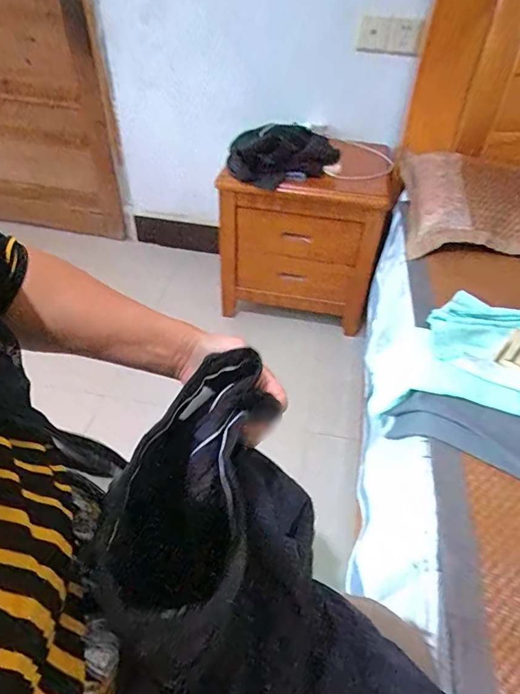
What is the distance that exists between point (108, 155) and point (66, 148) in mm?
165

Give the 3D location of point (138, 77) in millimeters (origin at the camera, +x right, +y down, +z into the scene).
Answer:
(-438, -972, 1639)

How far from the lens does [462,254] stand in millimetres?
1025

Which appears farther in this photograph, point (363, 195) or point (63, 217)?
point (63, 217)

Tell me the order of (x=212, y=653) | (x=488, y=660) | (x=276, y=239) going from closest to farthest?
(x=212, y=653), (x=488, y=660), (x=276, y=239)

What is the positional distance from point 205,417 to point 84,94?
5.840 ft

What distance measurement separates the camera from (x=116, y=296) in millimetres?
446

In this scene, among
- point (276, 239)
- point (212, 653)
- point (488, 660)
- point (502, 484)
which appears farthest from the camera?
point (276, 239)

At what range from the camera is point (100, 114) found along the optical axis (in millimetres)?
1743

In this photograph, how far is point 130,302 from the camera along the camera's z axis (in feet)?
1.47

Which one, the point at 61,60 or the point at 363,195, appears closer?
the point at 363,195

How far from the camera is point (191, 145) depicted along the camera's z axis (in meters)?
1.75

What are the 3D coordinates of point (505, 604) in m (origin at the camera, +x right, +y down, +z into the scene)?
(0.277, 0.291, 0.500)

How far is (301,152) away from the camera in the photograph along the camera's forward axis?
129.4cm

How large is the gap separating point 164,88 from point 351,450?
1.43 m

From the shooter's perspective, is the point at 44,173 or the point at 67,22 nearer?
the point at 67,22

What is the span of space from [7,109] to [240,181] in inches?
42.30

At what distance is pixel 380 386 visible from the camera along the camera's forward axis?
2.857ft

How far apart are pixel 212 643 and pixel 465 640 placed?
0.31 m

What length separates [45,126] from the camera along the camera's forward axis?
5.781 ft

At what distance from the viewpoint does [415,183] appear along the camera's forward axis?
1224 millimetres

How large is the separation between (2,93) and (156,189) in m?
0.63

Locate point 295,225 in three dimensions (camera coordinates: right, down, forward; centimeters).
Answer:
(10.7, -37.0, 137.9)
